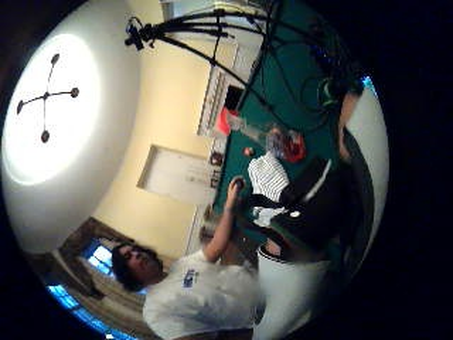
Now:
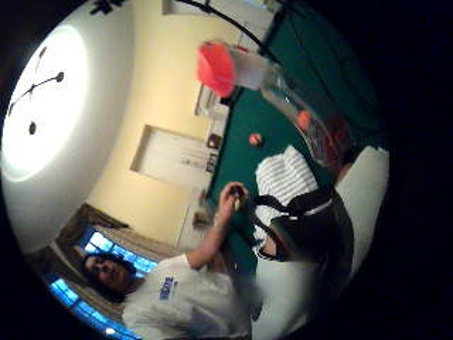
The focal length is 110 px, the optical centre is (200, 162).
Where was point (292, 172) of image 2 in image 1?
[266, 164]
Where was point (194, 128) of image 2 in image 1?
[197, 147]
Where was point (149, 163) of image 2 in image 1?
[155, 181]
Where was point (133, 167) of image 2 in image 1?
[140, 185]
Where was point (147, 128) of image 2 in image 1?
[154, 148]
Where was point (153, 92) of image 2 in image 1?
[159, 115]
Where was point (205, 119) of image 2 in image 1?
[208, 139]
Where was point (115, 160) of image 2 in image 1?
[122, 177]
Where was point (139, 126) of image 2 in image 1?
[146, 146]
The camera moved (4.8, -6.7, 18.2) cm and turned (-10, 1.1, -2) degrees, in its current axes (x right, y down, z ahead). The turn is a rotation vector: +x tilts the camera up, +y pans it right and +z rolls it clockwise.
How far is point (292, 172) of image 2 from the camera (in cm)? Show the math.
Same point in image 1: (266, 164)
Lens distortion: too large to triangulate
Depth: about 18.1 cm
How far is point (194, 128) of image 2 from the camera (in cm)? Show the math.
Same point in image 1: (197, 147)
Lens distortion: small
With the camera's turn undone = (197, 147) rotated by (10, -1.1, 2) degrees = (196, 127)
Shift in x = 196 - 194 = 2 px, too small to triangulate
Depth: about 292.5 cm
